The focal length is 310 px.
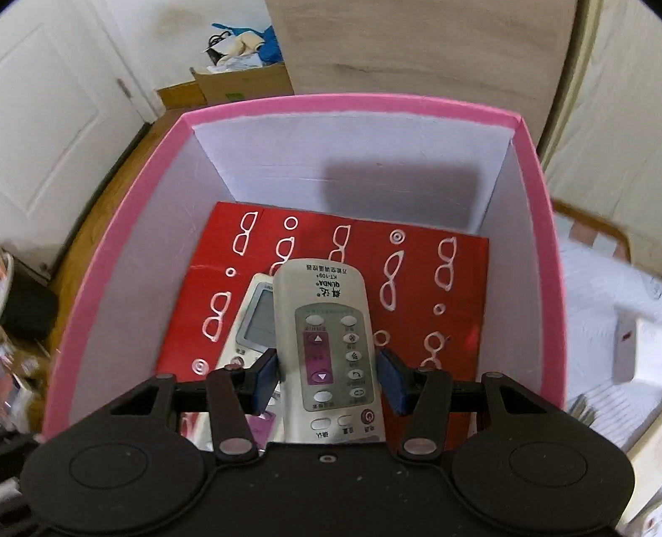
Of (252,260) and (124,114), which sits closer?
(252,260)

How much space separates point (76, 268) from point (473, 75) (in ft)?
3.875

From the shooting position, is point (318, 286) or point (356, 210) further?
point (356, 210)

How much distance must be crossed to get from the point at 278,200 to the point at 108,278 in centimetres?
13.9

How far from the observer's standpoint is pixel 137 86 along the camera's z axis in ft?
3.127

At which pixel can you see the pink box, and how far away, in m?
[538,213], 0.107 m

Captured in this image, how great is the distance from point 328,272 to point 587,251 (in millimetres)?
220

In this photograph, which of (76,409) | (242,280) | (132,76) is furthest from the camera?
(132,76)

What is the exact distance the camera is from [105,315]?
142 millimetres

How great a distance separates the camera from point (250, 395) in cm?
8.9

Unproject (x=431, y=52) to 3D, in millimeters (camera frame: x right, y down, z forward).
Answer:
(152, -327, 367)

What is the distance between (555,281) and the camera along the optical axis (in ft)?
0.290

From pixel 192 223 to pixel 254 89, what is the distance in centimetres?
60.1

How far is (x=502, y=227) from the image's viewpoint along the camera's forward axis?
0.156m

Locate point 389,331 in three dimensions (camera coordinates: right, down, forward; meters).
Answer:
(0.035, 0.037, 0.180)

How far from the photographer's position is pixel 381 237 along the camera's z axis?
20.2cm

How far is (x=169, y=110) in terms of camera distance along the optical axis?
112.1 centimetres

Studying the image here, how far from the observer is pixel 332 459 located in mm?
54
